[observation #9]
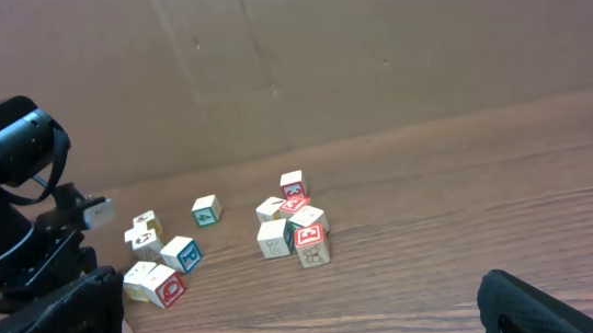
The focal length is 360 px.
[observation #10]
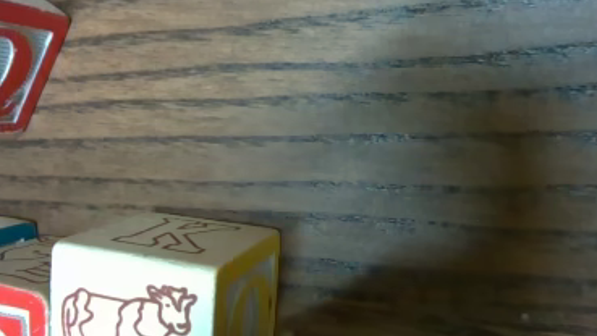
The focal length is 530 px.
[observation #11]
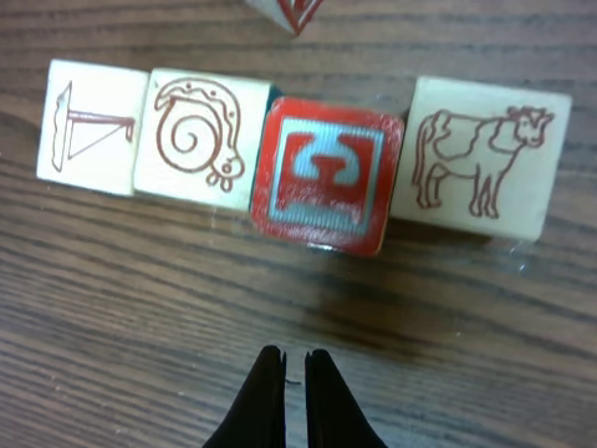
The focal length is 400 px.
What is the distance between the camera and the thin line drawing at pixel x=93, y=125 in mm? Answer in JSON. {"value_mm": 99}
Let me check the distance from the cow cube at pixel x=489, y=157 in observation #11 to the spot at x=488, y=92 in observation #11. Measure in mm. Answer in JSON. {"value_mm": 13}
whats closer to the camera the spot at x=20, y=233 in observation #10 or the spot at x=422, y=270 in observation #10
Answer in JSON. {"value": "spot at x=422, y=270 in observation #10"}
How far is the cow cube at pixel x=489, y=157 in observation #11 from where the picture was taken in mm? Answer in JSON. {"value_mm": 79}
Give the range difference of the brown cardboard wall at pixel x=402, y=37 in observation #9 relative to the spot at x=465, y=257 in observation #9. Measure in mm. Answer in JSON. {"value_mm": 216}
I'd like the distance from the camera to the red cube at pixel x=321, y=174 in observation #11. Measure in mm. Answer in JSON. {"value_mm": 87}
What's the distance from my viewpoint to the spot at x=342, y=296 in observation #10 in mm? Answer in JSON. {"value_mm": 103}
